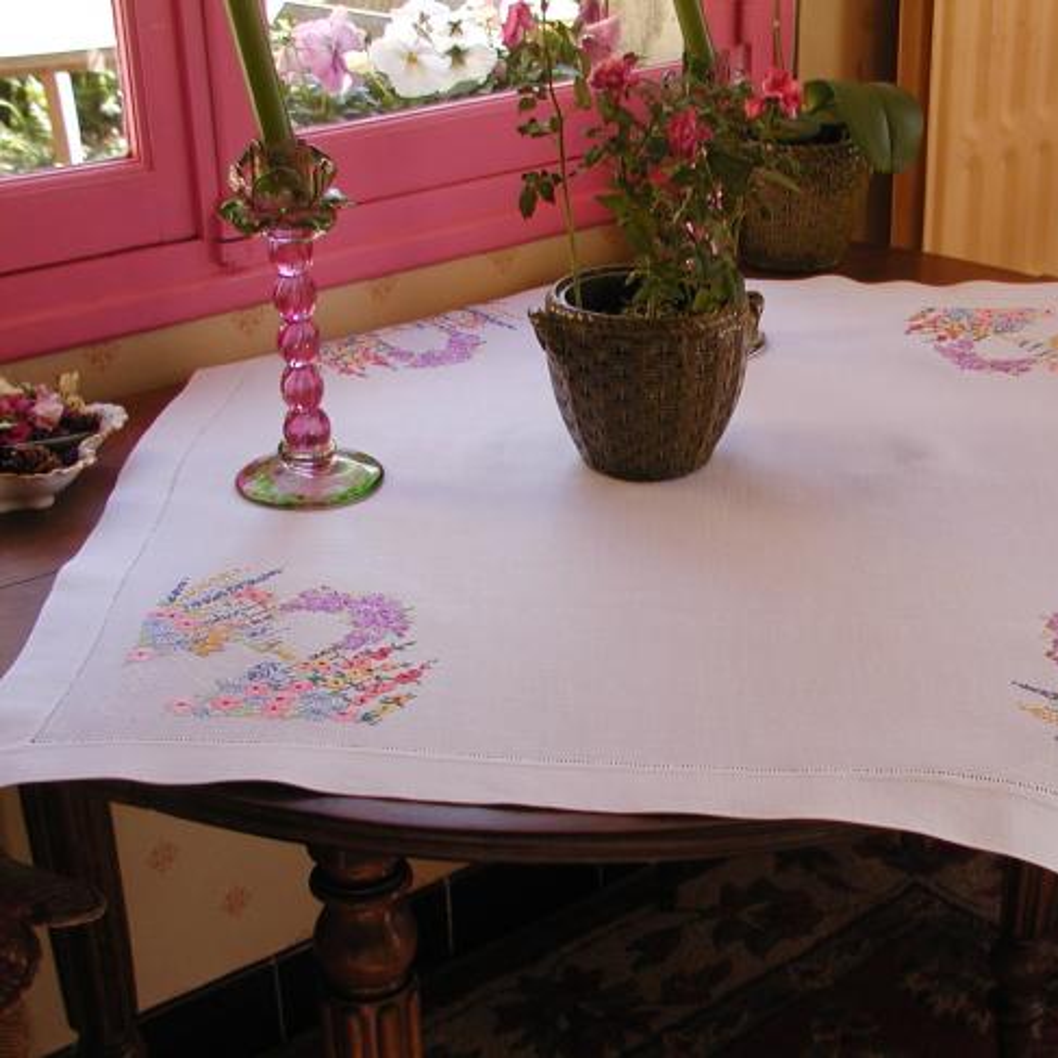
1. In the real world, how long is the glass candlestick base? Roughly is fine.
0.1 m
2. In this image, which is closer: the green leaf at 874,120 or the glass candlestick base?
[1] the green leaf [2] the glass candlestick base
2
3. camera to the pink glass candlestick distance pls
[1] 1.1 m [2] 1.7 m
2
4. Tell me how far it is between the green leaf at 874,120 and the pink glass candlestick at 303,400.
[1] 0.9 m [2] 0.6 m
2
